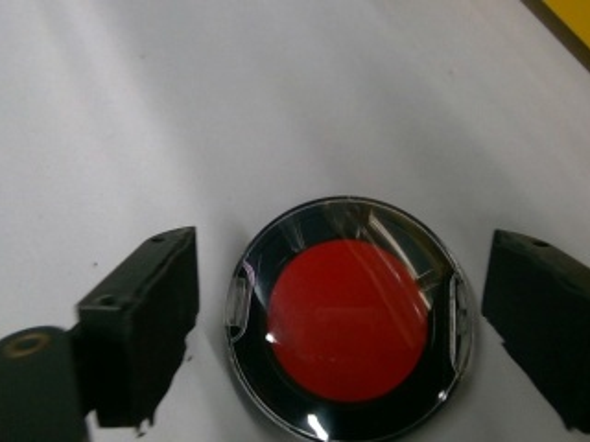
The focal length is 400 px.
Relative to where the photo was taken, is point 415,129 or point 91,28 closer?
point 415,129

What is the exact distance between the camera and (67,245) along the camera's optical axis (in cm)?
12.2

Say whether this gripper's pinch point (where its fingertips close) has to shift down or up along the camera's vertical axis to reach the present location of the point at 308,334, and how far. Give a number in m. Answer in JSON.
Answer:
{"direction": "down", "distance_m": 0.022}

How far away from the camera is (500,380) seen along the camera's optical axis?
0.103 metres

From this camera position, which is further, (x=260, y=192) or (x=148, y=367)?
(x=260, y=192)

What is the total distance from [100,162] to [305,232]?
0.072 metres

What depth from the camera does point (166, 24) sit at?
0.146 m

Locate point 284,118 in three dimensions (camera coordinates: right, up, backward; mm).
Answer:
(-3, 33, -130)

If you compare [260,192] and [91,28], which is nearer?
[260,192]

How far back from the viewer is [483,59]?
13.2 cm

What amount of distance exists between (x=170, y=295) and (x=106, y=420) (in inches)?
0.88

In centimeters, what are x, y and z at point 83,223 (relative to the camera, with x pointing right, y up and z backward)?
(-6.5, -0.1, -12.4)

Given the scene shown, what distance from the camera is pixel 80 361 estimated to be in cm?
6.1

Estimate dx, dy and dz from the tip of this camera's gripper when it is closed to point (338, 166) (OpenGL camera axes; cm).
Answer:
(0.3, 2.3, -1.2)

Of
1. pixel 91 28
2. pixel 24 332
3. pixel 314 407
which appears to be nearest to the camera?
pixel 24 332

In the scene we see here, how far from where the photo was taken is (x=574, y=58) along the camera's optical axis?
0.130 m

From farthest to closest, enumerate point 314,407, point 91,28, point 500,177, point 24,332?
point 91,28, point 500,177, point 314,407, point 24,332

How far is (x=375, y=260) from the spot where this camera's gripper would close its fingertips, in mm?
13

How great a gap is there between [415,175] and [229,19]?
0.088 m

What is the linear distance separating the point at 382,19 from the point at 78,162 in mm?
114

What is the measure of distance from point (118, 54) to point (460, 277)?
0.135m

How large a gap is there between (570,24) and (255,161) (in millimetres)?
108

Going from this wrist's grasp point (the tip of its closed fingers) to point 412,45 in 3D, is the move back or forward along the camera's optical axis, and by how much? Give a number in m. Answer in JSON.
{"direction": "forward", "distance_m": 0.024}

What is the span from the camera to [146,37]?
0.144m

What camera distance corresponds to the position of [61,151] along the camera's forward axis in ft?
0.433

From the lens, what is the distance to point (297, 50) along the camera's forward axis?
13.8cm

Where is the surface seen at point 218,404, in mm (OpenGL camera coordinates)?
(-20, -48, -105)
